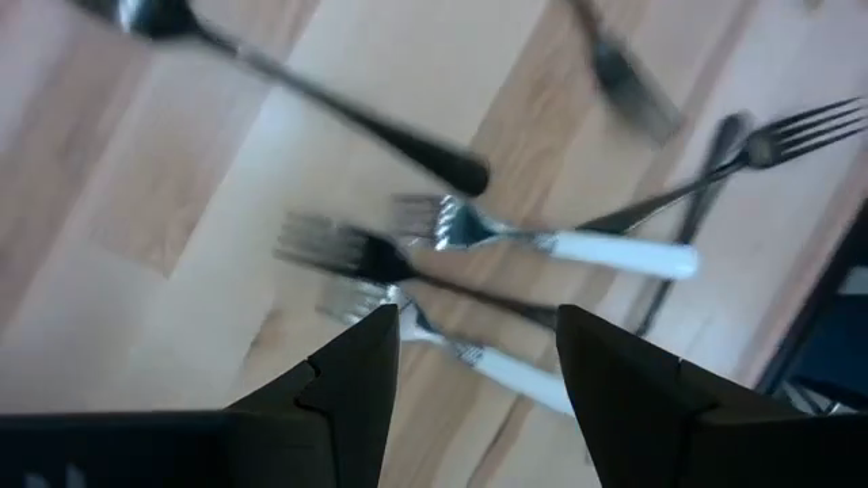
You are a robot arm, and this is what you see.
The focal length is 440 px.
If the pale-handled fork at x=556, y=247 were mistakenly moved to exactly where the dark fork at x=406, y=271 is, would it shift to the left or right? left
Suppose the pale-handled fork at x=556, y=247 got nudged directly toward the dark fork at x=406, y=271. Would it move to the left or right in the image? left
